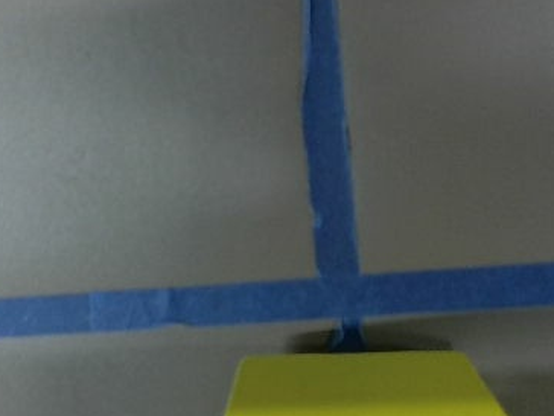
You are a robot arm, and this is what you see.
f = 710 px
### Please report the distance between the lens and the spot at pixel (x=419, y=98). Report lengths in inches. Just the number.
6.2

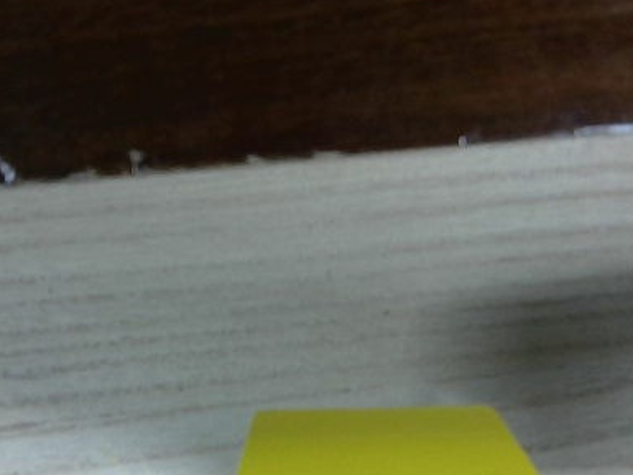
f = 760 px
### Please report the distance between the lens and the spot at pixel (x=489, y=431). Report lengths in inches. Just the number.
5.5

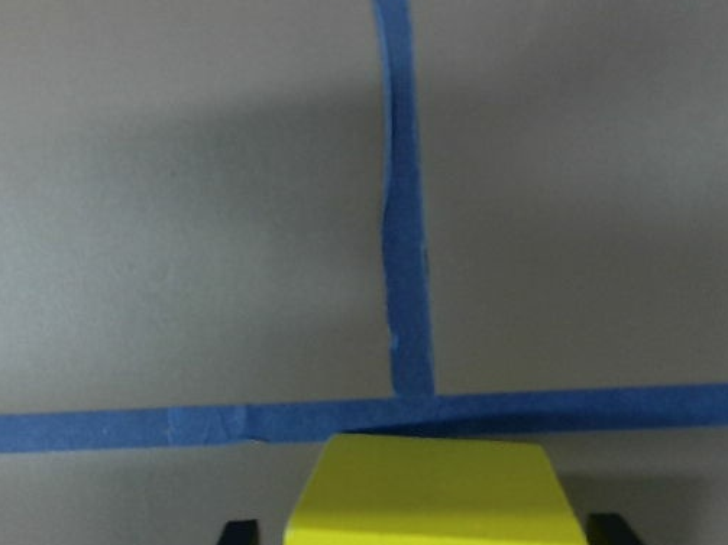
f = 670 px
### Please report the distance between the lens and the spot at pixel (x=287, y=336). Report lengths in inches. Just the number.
6.3

